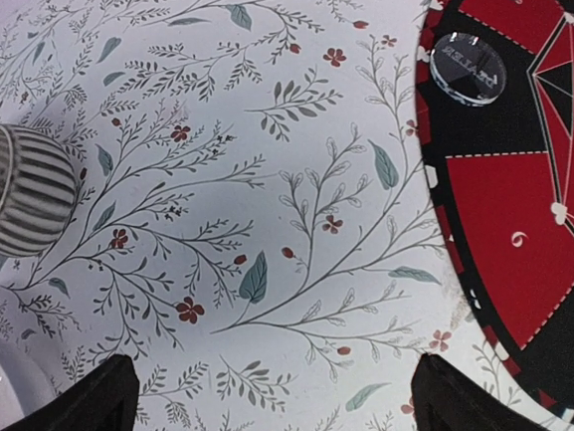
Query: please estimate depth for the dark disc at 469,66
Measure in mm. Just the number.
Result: 207
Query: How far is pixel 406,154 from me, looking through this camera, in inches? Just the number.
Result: 8.4
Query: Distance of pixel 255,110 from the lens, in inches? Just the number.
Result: 9.1
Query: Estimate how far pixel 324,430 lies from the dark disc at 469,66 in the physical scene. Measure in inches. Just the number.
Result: 10.7
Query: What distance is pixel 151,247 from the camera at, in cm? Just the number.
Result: 22.5
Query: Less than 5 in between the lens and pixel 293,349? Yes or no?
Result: No.
